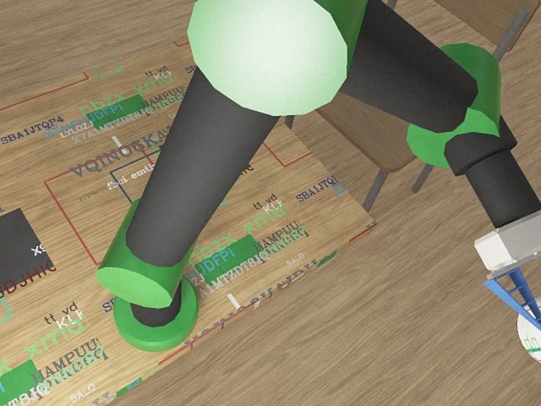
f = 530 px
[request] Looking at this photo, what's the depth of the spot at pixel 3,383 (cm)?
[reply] Approximately 74.6 centimetres.
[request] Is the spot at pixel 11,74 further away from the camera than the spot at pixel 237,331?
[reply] yes
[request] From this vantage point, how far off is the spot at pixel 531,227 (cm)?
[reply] It's 53.5 centimetres away.
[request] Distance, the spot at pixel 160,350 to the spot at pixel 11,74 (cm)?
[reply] About 171.9 centimetres apart.
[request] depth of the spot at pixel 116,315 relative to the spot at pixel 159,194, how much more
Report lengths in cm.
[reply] That's about 28.5 centimetres.
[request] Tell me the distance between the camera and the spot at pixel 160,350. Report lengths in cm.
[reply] Depth: 79.0 centimetres.
